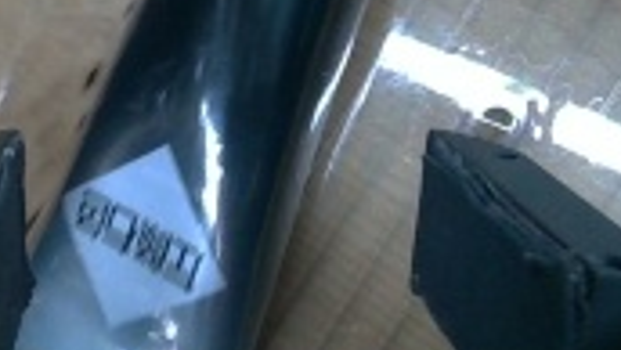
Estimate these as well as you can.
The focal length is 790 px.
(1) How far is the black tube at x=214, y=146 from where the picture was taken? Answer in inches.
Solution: Depth: 5.7 in.
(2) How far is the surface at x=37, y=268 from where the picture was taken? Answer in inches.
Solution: Depth: 6.3 in.
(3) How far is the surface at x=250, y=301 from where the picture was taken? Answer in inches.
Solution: Depth: 6.0 in.
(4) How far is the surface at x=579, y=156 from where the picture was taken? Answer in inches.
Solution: Depth: 6.4 in.
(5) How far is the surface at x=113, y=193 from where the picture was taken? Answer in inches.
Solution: Depth: 5.9 in.
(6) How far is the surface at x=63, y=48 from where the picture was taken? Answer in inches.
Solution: Depth: 7.2 in.
